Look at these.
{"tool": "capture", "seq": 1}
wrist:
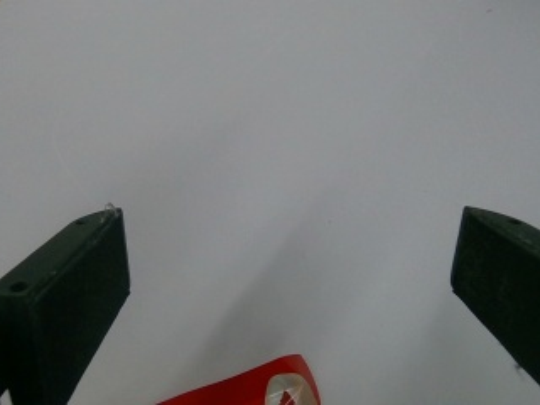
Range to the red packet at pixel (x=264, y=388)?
127 millimeters.
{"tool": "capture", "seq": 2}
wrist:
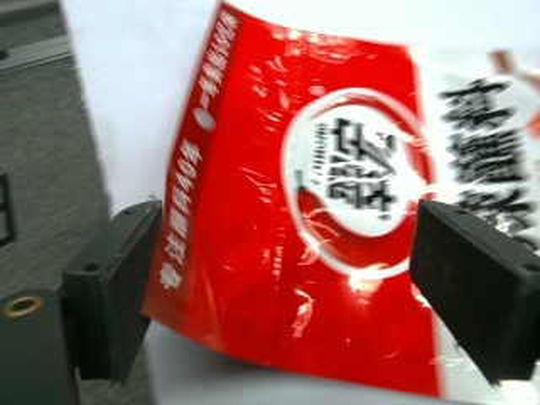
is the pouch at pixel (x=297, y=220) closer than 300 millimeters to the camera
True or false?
True.
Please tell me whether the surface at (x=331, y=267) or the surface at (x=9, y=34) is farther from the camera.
The surface at (x=9, y=34).
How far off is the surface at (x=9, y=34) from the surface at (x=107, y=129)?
1355 millimeters.
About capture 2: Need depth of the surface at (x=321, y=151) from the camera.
154 millimeters.
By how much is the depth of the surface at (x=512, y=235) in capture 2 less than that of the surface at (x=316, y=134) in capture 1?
68 millimeters.
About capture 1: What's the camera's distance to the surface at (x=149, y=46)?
256 millimeters.
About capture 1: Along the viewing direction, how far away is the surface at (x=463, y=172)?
192 millimeters.
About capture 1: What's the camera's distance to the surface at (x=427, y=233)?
175 millimeters.
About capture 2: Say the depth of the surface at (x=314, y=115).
162 millimeters.
